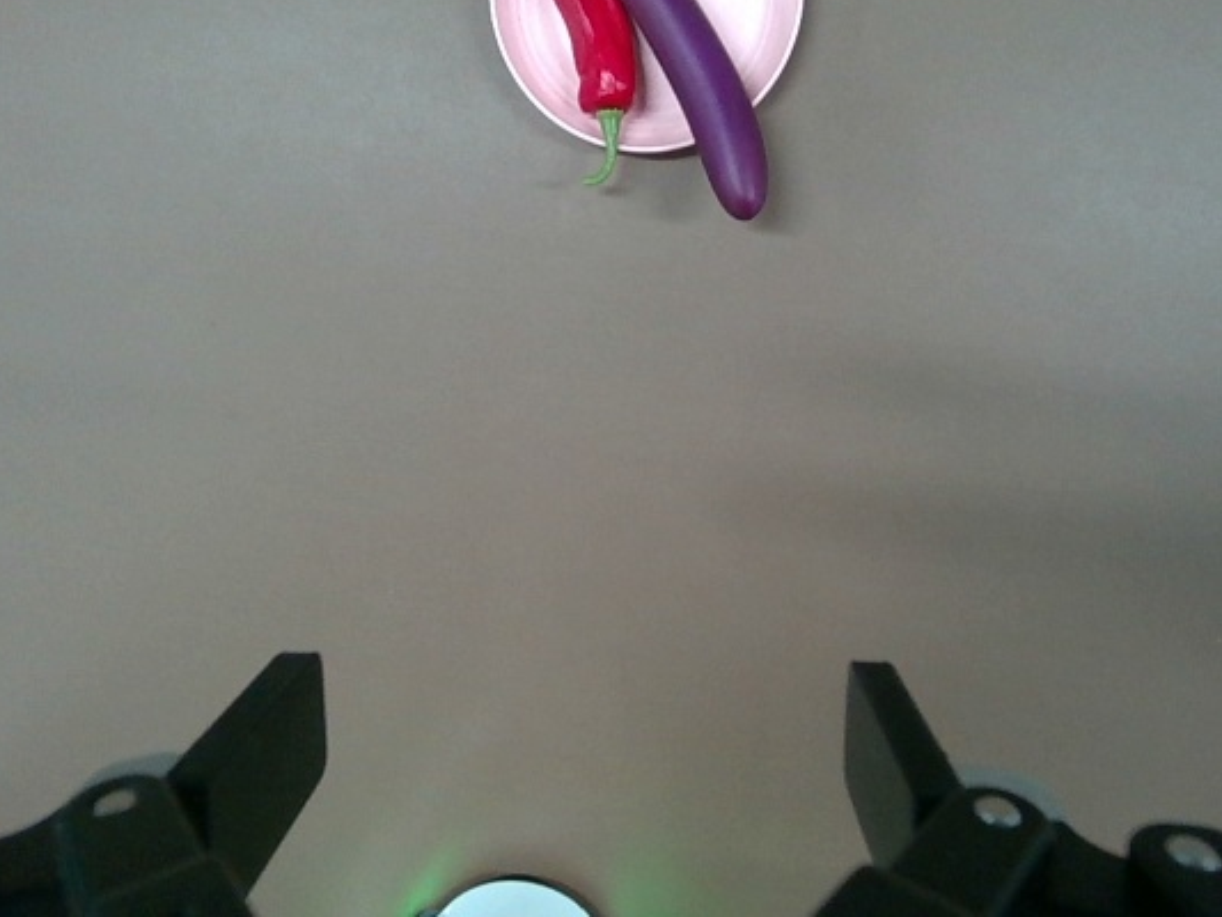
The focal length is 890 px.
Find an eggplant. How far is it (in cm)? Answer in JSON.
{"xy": [684, 40], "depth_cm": 52.9}
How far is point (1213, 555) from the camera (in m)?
0.63
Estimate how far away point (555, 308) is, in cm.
62.3
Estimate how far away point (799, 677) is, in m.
0.66
